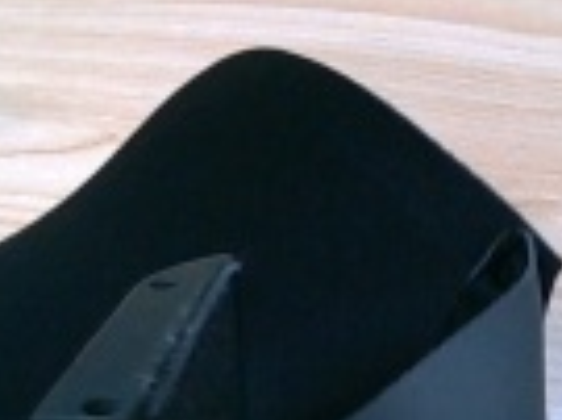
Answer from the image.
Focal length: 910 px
Measure the straight-line distance from the point at (164,2) to the point at (272,259). (Unit: cm) Just the number. -> 10.8
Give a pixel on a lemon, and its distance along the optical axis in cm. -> Can't see any lemon.
Find the distance between the point at (126,126) and the point at (156,10). (Unit: cm) Just the number. -> 4.7
So how far away from us is the black fabric at pixel (210,189) in this picture? (Unit: cm) Just the number. -> 22.0
